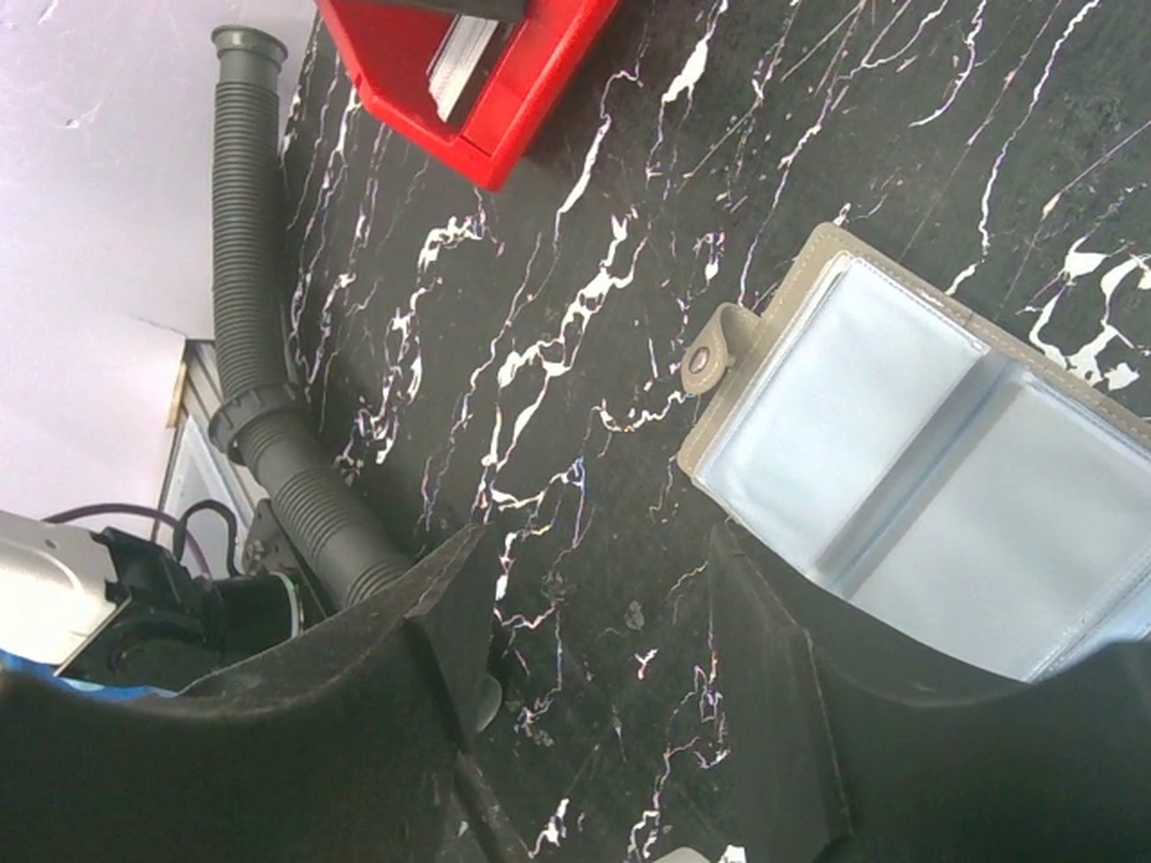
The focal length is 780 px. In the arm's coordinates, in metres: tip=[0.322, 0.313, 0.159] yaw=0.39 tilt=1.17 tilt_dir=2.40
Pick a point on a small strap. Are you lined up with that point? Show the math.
Small strap: at (263, 400)
Spot straight below the gripper: (891, 532)
Gap right in the picture ≈ -0.412 m
Gap up in the picture ≈ 0.087 m
Picture right, in the arm's axes = (cos(yaw), sin(yaw)) = (cos(0.39), sin(0.39)) = (0.925, 0.380)
Picture up, in the arm's axes = (-sin(yaw), cos(yaw)) = (-0.380, 0.925)
Move = gap right × picture right + gap up × picture up = -0.412 × (0.925, 0.380) + 0.087 × (-0.380, 0.925) = (-0.414, -0.076) m
Goal = tip + move = (0.322, 0.313) + (-0.414, -0.076) = (-0.092, 0.237) m
Distance to move = √((-0.414)² + (-0.076)²) = 0.421 m
Lined up (within 0.02 m)? 0.421 ≥ 0.02, so no
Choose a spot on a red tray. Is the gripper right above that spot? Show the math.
Red tray: at (383, 35)
Spot straight below the gripper: (891, 532)
Gap right in the picture ≈ -0.214 m
Gap up in the picture ≈ 0.238 m
Picture right, in the arm's axes = (cos(yaw), sin(yaw)) = (cos(0.39), sin(0.39)) = (0.925, 0.380)
Picture up, in the arm's axes = (-sin(yaw), cos(yaw)) = (-0.380, 0.925)
Move = gap right × picture right + gap up × picture up = -0.214 × (0.925, 0.380) + 0.238 × (-0.380, 0.925) = (-0.288, 0.139) m
Goal = tip + move = (0.322, 0.313) + (-0.288, 0.139) = (0.034, 0.452) m
Distance to move = √((-0.288)² + 0.139²) = 0.320 m
Lined up (within 0.02 m)? 0.320 ≥ 0.02, so no
